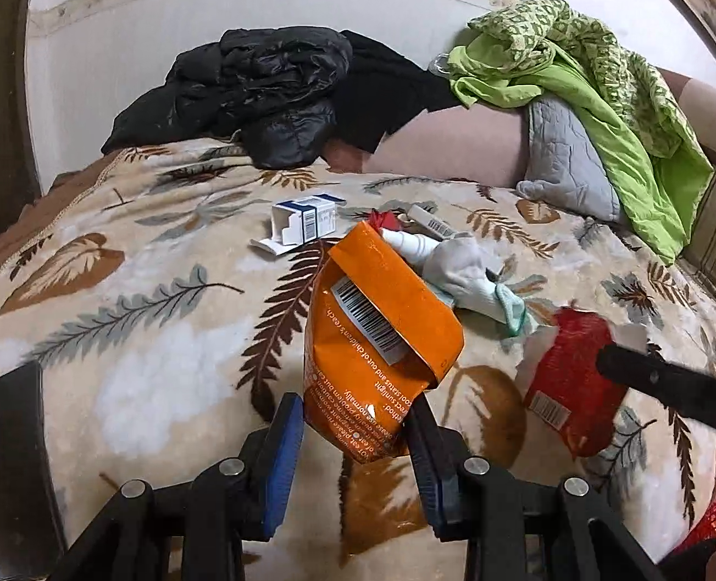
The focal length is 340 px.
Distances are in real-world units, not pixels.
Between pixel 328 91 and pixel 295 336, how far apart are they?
53.7 cm

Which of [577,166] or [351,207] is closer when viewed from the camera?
[351,207]

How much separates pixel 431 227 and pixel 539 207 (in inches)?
16.47

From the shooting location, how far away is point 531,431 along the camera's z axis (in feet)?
0.614

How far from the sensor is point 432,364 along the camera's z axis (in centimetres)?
10.4

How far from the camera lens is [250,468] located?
73 mm

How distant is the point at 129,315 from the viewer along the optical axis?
0.756ft

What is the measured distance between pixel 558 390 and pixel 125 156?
2.387 ft

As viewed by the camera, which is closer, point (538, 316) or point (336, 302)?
point (336, 302)

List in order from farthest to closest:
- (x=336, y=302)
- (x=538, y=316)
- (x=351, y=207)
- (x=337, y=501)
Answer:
(x=351, y=207)
(x=538, y=316)
(x=337, y=501)
(x=336, y=302)

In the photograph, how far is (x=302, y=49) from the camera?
0.532 meters

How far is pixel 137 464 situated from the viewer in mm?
137

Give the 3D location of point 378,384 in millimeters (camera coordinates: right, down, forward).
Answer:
(7, 30, 105)

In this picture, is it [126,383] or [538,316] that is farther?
[538,316]

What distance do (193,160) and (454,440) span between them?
1.974 ft

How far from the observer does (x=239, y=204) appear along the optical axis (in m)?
0.423

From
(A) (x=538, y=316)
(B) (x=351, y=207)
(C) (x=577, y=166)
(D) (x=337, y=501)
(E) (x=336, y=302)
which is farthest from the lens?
(C) (x=577, y=166)

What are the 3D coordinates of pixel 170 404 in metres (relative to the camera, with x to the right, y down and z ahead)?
(-0.114, 0.068, 0.174)

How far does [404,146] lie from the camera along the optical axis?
0.652 m

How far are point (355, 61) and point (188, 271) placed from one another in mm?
620

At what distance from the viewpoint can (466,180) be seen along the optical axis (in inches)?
27.82

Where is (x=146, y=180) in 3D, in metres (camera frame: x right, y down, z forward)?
(-0.344, -0.187, 0.455)

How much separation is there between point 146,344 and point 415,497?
0.675ft
